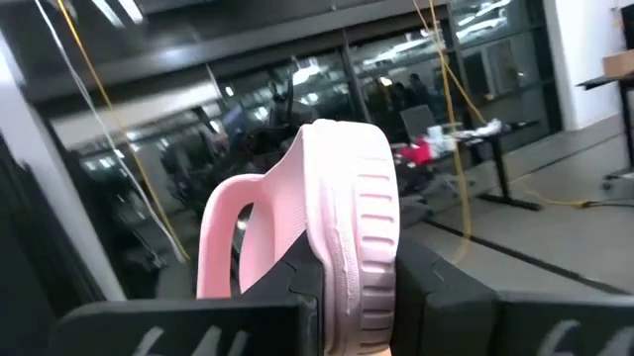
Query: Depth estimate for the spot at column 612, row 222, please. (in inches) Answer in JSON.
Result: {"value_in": 97.4}
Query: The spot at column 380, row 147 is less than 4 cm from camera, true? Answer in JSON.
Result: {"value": false}
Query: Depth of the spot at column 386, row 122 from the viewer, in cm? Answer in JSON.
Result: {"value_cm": 432.7}
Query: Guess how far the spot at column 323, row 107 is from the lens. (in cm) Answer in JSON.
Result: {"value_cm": 408.6}
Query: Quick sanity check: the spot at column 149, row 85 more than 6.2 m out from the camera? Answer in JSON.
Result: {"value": false}
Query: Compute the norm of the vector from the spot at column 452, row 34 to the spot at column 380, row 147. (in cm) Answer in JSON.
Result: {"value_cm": 505.4}
